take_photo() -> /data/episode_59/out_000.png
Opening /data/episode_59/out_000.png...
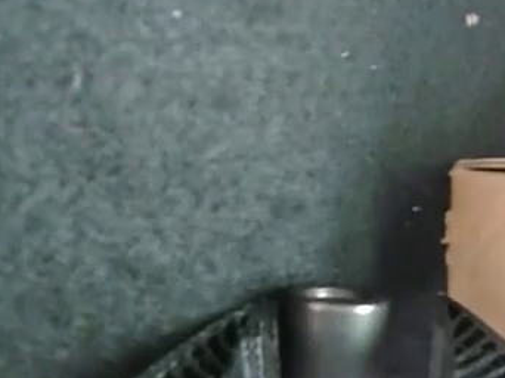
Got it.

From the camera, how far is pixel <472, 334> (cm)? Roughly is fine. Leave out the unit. 11
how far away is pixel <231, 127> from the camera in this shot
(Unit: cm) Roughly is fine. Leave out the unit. 12
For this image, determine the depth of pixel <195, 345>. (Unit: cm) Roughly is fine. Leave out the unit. 12
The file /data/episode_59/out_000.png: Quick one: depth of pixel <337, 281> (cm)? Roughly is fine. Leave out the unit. 14
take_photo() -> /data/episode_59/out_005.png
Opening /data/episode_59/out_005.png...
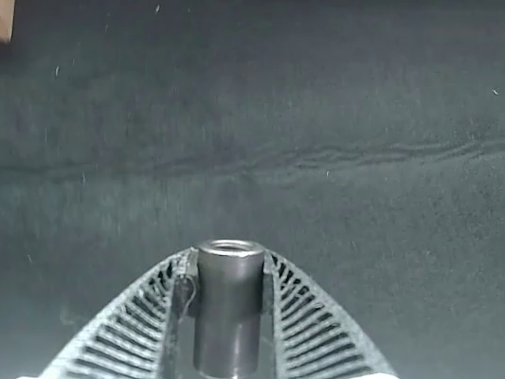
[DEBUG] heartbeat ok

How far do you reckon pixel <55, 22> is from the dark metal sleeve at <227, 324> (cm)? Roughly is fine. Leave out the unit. 30
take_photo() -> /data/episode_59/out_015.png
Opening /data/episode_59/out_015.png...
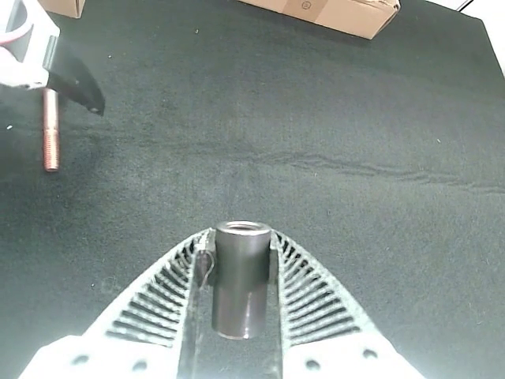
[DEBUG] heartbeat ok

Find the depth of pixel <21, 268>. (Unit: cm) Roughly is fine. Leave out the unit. 23
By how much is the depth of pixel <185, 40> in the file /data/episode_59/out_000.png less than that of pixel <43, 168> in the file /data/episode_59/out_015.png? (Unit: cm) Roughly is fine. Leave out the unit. 14
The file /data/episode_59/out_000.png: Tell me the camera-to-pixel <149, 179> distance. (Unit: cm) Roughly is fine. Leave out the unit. 12
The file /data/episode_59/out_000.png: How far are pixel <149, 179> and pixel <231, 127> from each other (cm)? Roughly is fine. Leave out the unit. 2
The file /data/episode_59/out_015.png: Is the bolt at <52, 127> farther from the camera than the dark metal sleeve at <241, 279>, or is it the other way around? bolt
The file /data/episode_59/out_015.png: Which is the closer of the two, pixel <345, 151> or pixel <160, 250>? pixel <160, 250>
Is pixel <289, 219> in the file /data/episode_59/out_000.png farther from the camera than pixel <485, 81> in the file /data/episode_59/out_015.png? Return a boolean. false
